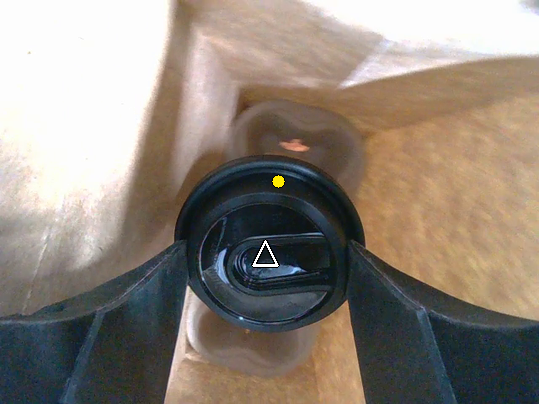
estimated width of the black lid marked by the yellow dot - 7.4 cm
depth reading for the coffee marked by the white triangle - 13.8 cm
